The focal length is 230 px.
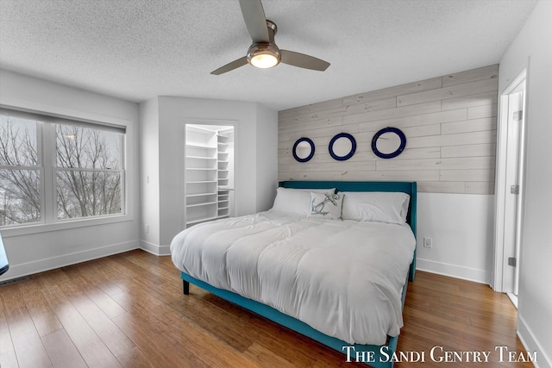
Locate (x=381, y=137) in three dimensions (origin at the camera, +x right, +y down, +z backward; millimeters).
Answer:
(1460, -644, -3150)

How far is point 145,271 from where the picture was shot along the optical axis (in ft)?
9.48

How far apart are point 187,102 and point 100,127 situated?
4.42 feet

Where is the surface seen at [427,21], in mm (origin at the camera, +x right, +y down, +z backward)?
(1183, -1274, -1781)

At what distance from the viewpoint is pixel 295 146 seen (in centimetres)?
400

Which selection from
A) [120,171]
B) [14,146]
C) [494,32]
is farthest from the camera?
[120,171]

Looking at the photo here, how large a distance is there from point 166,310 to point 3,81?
10.4 feet

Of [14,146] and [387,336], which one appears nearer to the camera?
[387,336]

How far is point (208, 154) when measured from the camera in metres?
4.64

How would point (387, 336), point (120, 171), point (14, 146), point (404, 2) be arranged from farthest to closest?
point (120, 171) > point (14, 146) > point (404, 2) > point (387, 336)

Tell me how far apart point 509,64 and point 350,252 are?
2383mm

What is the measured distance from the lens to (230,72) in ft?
8.83

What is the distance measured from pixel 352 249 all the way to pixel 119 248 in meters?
3.68

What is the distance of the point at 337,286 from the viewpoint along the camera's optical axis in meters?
1.30

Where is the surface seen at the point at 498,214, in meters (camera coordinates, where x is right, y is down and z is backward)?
(2.29, 0.31, -2.35)

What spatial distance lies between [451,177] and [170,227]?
392 centimetres

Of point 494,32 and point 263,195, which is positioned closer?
point 494,32

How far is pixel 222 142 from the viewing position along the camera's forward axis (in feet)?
15.9

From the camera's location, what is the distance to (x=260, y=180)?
3.89 meters

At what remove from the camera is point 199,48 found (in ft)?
7.15

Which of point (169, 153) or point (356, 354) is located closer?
point (356, 354)

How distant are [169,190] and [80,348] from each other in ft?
7.35

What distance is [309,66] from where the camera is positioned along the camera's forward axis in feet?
6.56
